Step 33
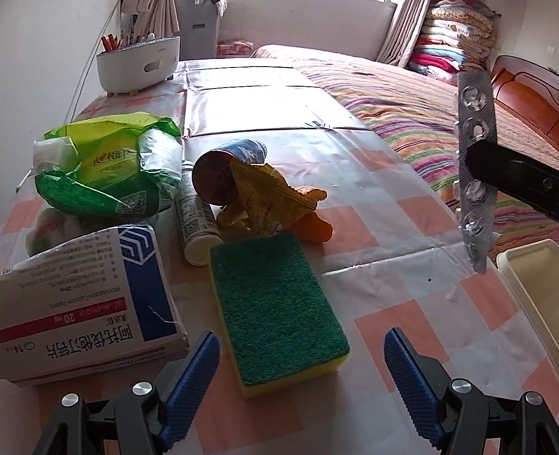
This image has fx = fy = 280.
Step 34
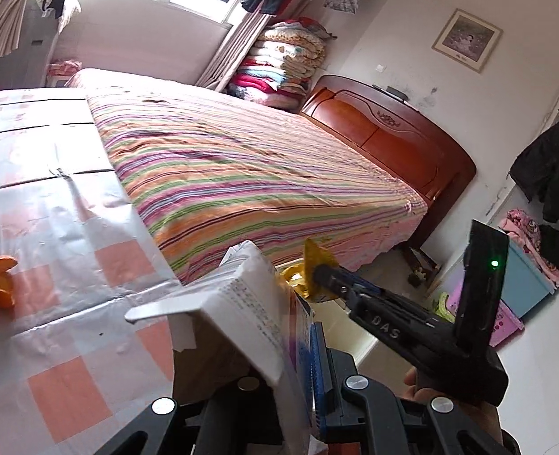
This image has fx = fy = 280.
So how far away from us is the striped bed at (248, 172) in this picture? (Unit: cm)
59.3

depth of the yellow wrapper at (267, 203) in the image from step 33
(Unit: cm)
18.9

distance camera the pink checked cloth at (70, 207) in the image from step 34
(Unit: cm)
27.9

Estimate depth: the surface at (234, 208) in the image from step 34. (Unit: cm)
45.3

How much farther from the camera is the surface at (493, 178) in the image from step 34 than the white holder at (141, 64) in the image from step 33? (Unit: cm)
115.2

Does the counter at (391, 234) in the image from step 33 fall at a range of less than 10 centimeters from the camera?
nope

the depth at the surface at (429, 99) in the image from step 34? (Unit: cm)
188.2

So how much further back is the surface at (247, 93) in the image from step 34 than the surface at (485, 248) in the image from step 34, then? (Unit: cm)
237.3

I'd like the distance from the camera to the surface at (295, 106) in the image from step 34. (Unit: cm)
265.2

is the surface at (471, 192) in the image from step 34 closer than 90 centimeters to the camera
nope

